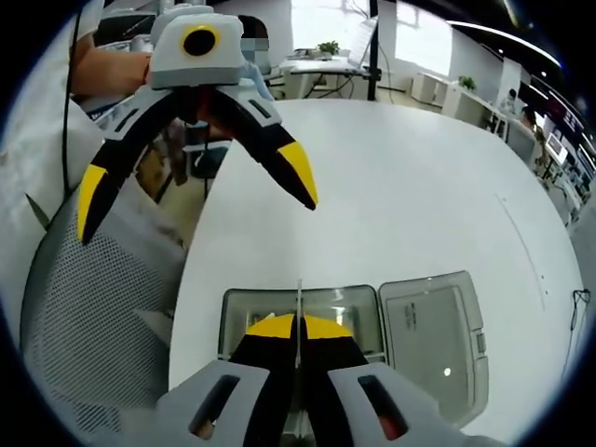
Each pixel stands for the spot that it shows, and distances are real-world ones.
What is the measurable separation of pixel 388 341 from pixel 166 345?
228mm

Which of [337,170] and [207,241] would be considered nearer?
[207,241]

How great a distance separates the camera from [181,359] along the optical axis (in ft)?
0.45

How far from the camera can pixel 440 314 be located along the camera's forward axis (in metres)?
0.13

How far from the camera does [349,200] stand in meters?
0.25

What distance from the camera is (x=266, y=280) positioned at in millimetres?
192

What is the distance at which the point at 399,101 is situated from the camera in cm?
287.6

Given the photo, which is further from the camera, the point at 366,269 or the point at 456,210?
the point at 456,210

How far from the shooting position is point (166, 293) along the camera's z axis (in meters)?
0.18

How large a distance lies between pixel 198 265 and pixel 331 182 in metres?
0.21

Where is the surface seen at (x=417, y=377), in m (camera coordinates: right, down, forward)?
(0.095, 0.120, 0.101)

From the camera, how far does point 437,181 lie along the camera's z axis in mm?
278

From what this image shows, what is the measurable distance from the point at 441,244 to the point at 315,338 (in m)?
0.22

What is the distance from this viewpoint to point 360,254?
0.20 meters

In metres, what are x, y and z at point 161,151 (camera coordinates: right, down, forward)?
(-1.304, -0.728, 1.440)

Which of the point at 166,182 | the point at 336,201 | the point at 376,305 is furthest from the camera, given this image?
the point at 166,182

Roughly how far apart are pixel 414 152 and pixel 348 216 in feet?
0.81
